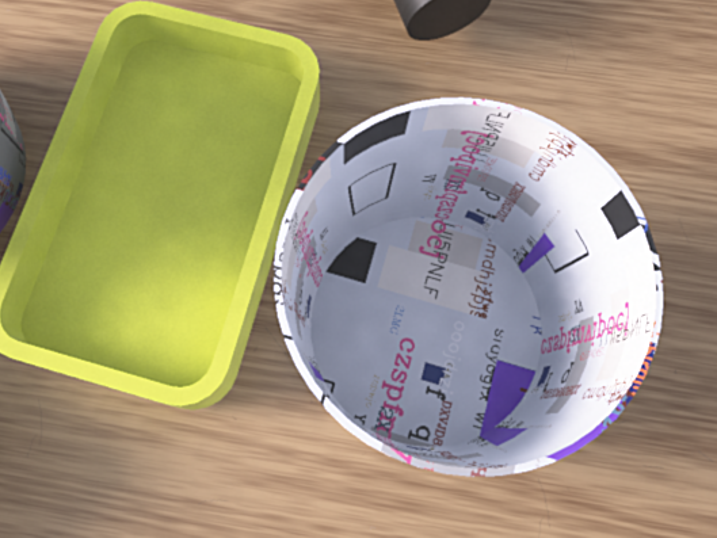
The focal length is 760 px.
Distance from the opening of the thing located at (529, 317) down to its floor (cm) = 7.5
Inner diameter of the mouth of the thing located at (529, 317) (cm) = 8.3
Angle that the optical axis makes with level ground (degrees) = 76
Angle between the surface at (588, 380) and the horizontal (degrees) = 86
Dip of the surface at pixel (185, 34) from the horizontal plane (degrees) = 90
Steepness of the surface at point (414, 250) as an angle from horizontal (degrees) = 0
